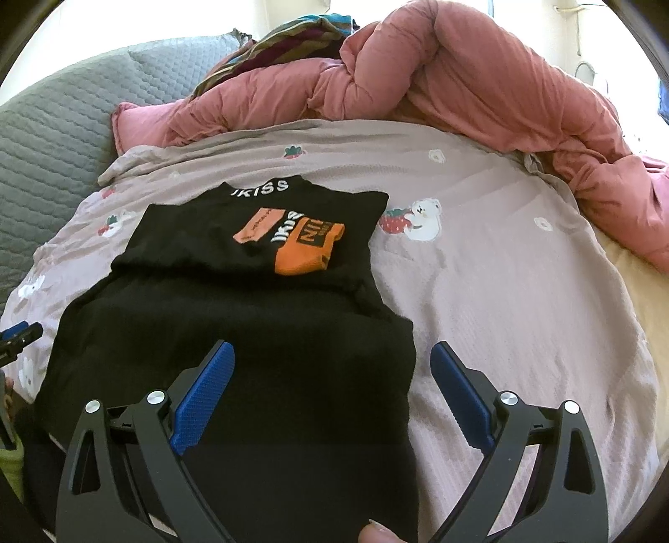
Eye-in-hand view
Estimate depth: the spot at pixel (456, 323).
195 mm
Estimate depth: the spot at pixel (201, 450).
128 mm
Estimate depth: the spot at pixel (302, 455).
130 mm
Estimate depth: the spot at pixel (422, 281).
241 mm
